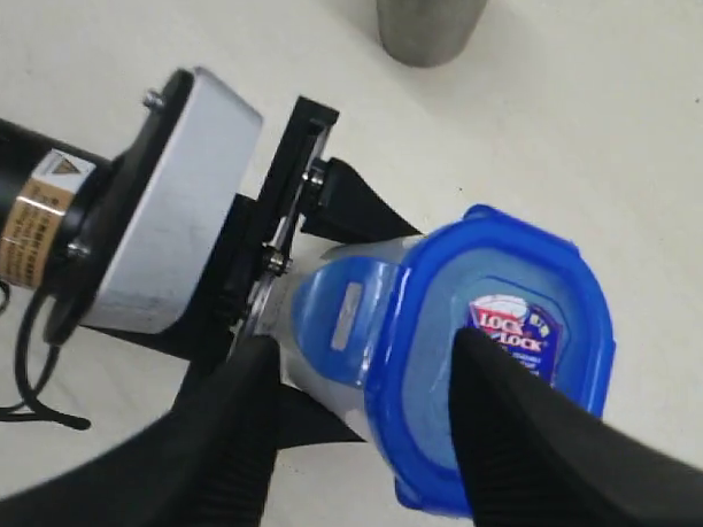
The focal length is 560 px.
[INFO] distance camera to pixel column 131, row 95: 35.4 cm
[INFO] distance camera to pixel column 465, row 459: 10.7 cm
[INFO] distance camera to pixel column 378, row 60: 35.9 cm
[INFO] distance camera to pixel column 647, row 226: 34.5 cm
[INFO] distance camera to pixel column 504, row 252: 15.5 cm
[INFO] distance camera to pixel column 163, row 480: 6.4 cm
